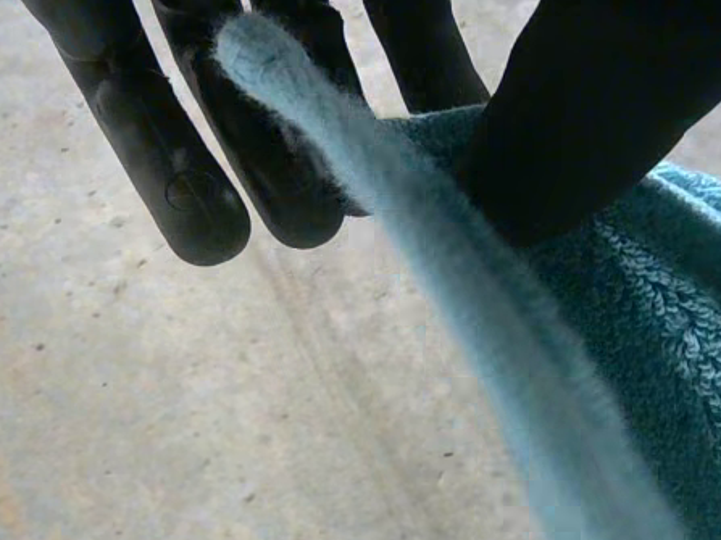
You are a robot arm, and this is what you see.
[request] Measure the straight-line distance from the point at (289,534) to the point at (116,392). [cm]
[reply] They're about 24.2 cm apart.
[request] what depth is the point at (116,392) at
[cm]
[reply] Roughly 70.1 cm.
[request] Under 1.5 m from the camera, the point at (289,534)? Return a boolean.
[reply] true
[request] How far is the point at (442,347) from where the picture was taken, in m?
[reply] It's 0.759 m away.
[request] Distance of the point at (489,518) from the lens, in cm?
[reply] Estimated at 68.4 cm.
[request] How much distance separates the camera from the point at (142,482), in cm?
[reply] It's 66.7 cm away.
